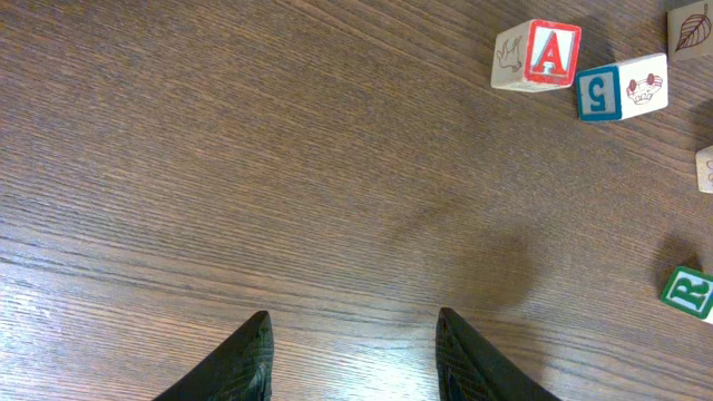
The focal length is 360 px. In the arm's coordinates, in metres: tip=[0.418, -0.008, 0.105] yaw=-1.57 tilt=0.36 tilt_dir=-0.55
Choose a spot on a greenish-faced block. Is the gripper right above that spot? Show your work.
Greenish-faced block: at (686, 294)
Spot straight below the gripper: (317, 230)
Gap right in the image ≈ 0.258 m
Gap up in the image ≈ -0.053 m
Image right, in the arm's axes = (cos(yaw), sin(yaw)) = (cos(-1.57), sin(-1.57)) = (0.001, -1.000)
Image up, in the arm's axes = (-sin(yaw), cos(yaw)) = (1.000, 0.001)
Move = gap right × image right + gap up × image up = 0.258 × (0.001, -1.000) + (-0.053) × (1.000, 0.001) = (-0.053, -0.258) m
New position = tip + move = (0.418, -0.008) + (-0.053, -0.258) = (0.365, -0.266) m
Distance to move = √((-0.053)² + (-0.258)²) = 0.263 m
Lined up (within 0.02 m)? 0.263 ≥ 0.02, so no
